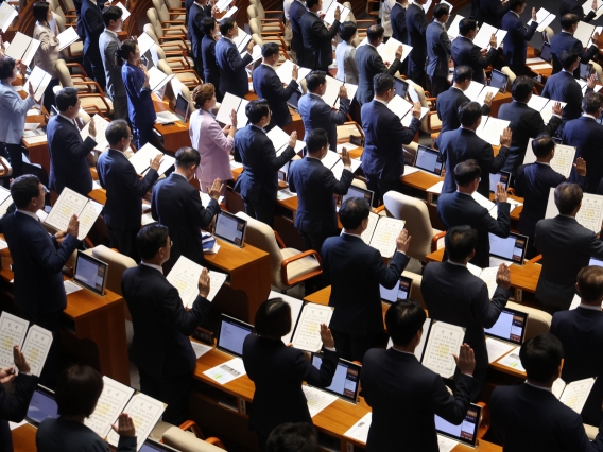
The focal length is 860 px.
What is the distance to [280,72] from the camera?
9.29 m

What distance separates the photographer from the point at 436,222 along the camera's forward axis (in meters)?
8.12

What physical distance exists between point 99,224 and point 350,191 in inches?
91.6

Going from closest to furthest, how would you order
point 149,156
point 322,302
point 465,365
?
point 465,365
point 322,302
point 149,156

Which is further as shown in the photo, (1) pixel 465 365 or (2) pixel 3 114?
(2) pixel 3 114

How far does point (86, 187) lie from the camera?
755cm

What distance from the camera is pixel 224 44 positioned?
32.4 feet

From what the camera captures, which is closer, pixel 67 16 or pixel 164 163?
pixel 164 163

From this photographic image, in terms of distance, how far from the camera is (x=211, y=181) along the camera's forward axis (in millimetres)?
7921

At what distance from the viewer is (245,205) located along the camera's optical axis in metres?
7.77

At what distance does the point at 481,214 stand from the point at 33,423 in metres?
3.13

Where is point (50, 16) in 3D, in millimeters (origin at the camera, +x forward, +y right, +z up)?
(10737, -3139, 2622)

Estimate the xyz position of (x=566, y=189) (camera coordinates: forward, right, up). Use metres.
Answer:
(5.37, 1.64, 0.23)

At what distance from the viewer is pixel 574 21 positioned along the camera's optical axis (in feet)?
34.1

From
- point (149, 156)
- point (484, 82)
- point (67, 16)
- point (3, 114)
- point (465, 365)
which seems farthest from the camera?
point (67, 16)

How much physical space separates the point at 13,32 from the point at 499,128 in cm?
793

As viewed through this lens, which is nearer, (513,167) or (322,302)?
(322,302)

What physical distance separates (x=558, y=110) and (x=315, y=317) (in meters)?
4.31

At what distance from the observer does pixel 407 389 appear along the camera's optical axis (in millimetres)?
3852

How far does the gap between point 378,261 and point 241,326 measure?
0.90 m

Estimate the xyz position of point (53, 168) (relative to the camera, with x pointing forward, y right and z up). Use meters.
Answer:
(7.51, -2.17, 0.51)

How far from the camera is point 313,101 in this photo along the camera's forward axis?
8.21 meters

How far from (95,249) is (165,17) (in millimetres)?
7890
